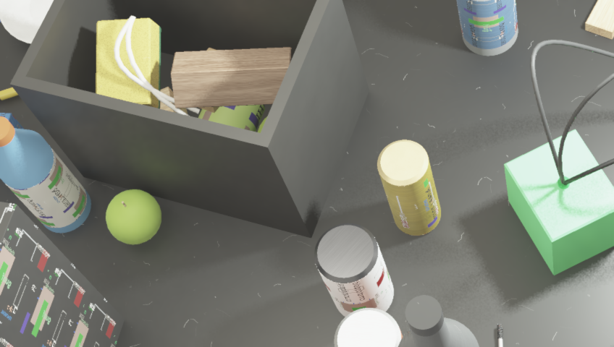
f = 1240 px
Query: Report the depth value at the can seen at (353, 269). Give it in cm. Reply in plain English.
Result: Approximately 124 cm.
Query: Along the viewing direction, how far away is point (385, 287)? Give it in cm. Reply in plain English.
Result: Maybe 130 cm.
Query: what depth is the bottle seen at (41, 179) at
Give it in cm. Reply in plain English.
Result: Maybe 136 cm.
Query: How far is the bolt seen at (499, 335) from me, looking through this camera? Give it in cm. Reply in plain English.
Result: The depth is 129 cm.
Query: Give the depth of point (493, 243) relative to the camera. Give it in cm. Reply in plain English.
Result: Its depth is about 135 cm.
